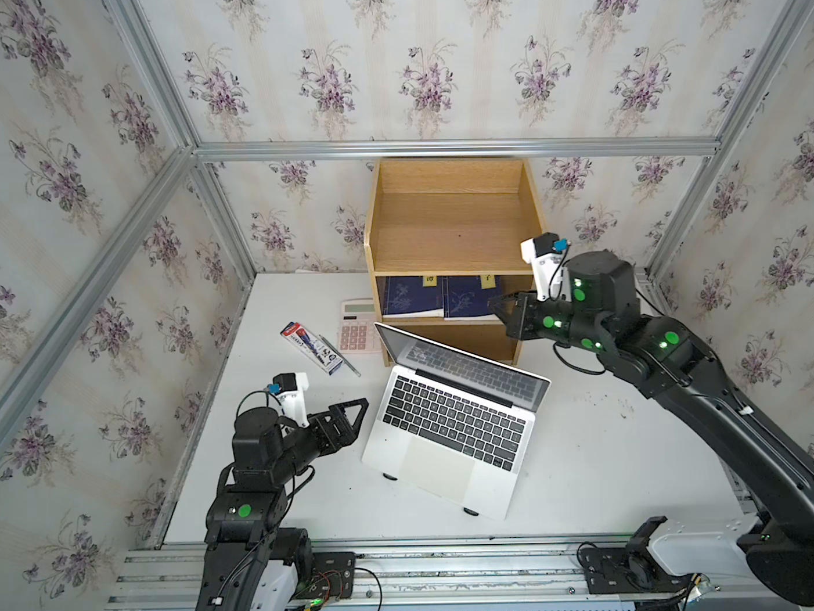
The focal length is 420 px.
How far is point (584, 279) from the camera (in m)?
0.477
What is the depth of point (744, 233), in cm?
94.0
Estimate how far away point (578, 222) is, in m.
1.166
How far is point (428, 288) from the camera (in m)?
0.944
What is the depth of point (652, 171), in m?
1.051
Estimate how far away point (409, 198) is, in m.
0.932
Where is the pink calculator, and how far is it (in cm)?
(360, 331), 106.9 cm
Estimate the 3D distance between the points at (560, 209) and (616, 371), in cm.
74.7
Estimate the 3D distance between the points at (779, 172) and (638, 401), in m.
0.549
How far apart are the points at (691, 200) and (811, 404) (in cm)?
54.1
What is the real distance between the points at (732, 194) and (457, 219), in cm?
64.4
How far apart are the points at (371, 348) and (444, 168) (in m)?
0.456
